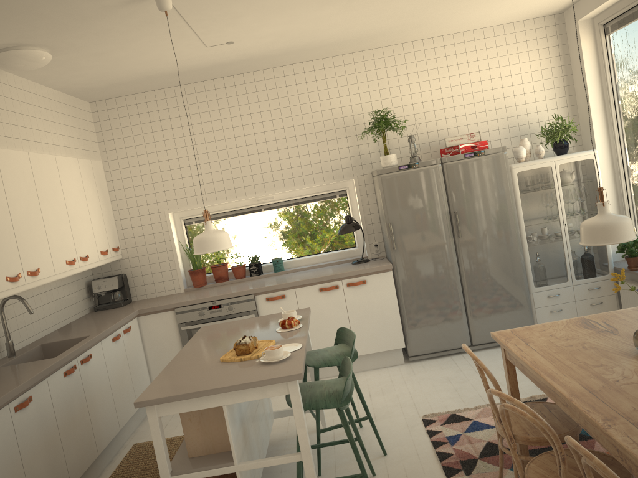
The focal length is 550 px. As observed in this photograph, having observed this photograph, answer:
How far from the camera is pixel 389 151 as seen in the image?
17.4ft

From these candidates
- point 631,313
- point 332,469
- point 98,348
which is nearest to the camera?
point 631,313

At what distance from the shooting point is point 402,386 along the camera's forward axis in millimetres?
4450

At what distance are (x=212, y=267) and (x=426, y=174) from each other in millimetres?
2240

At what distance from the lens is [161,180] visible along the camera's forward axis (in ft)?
17.6

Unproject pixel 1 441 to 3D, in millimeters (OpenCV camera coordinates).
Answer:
(-1606, 1046, 2795)

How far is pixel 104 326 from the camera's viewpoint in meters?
4.32

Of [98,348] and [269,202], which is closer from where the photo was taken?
[98,348]

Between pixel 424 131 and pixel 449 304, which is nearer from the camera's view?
pixel 449 304

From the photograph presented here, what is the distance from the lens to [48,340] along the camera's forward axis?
13.7 ft

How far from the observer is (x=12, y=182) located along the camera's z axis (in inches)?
147

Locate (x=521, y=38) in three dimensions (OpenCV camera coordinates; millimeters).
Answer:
(1908, -1852, 5213)

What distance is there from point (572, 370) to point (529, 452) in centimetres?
109

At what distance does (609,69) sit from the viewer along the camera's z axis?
4.90 meters

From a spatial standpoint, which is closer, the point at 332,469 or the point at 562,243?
the point at 332,469

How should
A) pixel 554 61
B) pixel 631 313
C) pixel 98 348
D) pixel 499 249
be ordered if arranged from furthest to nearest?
pixel 554 61, pixel 499 249, pixel 98 348, pixel 631 313

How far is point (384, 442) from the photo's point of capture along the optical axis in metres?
3.57

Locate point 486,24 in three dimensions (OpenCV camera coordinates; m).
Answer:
(1.55, -1.95, 5.10)

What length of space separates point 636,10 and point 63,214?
189 inches

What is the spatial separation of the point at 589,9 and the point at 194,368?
14.3 feet

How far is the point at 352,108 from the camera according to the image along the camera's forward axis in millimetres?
5280

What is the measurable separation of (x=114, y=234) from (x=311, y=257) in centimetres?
192

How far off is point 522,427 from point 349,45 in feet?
11.8
